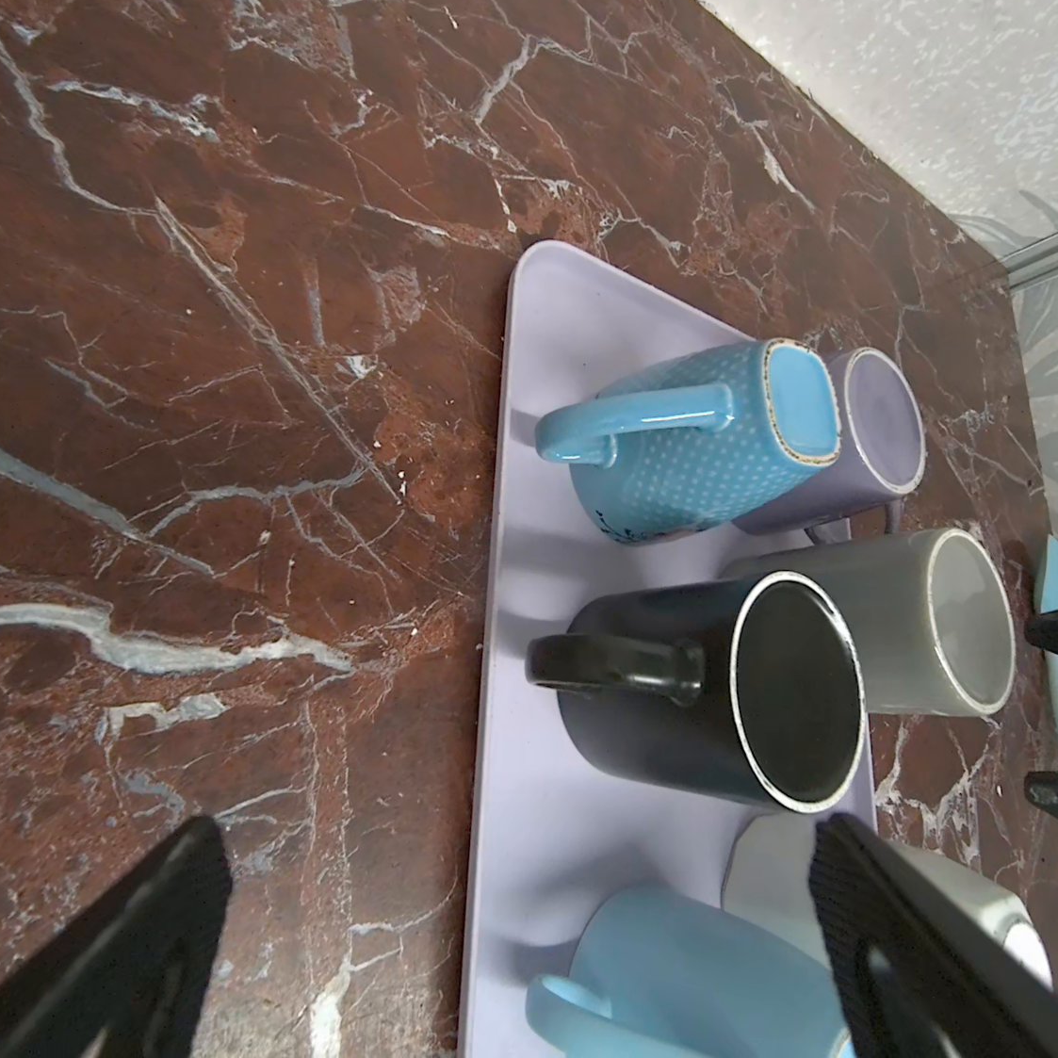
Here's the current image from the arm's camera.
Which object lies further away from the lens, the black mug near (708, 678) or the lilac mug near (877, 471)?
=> The lilac mug is farther.
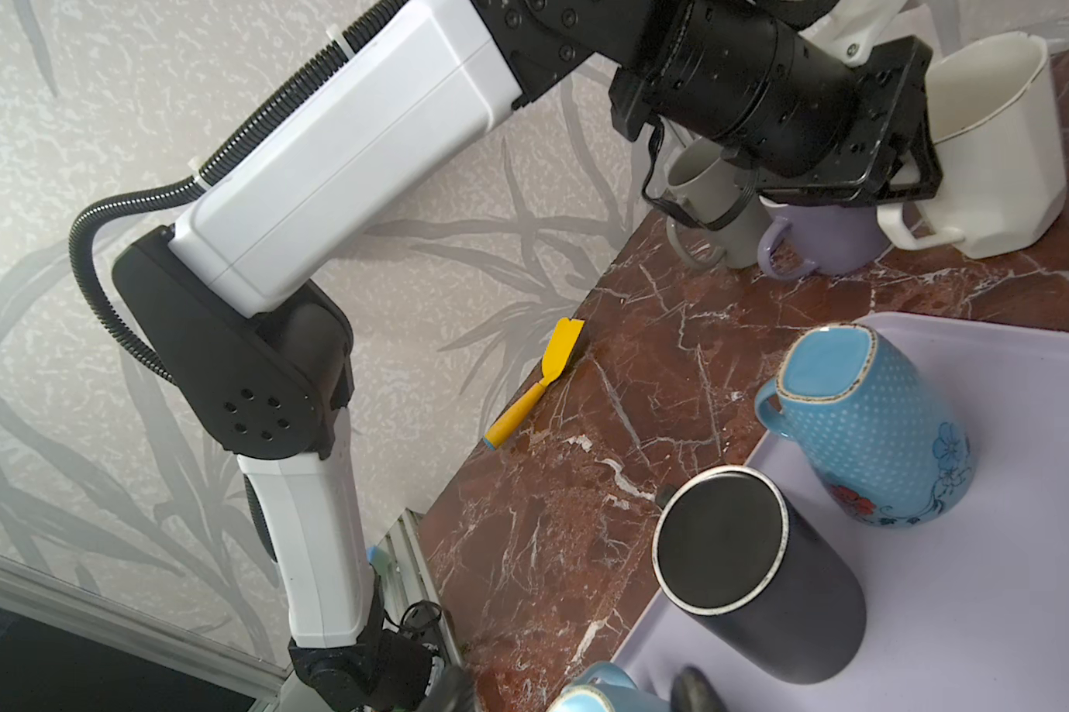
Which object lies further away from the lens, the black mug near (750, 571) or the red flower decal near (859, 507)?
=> The red flower decal is farther.
